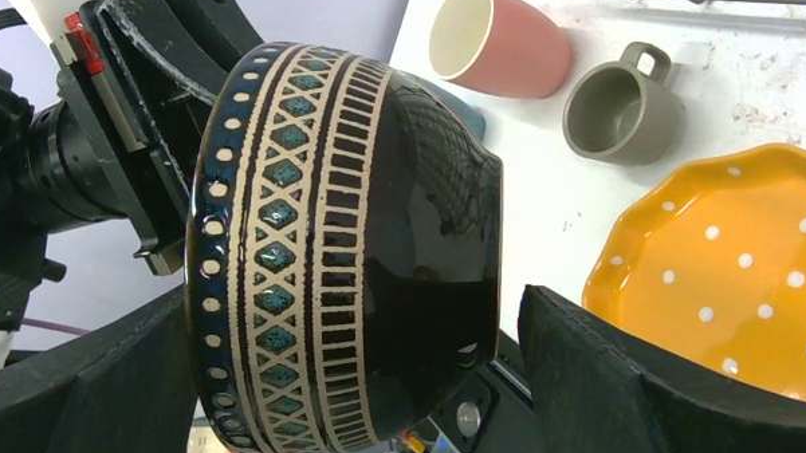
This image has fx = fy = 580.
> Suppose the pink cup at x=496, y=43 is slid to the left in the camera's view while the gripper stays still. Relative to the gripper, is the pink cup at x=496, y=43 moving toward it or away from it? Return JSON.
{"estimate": "toward it"}
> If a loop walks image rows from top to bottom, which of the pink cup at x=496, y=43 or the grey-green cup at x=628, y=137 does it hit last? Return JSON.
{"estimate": "the grey-green cup"}
